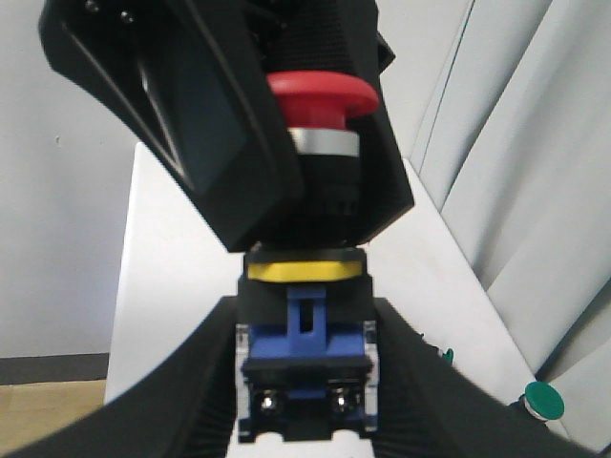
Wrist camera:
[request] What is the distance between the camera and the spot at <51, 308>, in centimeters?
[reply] Roughly 99.6 cm.
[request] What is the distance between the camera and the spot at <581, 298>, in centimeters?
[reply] Roughly 49.8 cm.
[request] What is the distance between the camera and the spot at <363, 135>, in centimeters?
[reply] Roughly 11.2 cm.
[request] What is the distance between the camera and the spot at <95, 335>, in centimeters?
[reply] Roughly 108.8 cm.
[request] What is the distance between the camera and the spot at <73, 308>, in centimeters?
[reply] Roughly 100.9 cm.
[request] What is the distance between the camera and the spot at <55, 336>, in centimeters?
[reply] Roughly 106.6 cm.
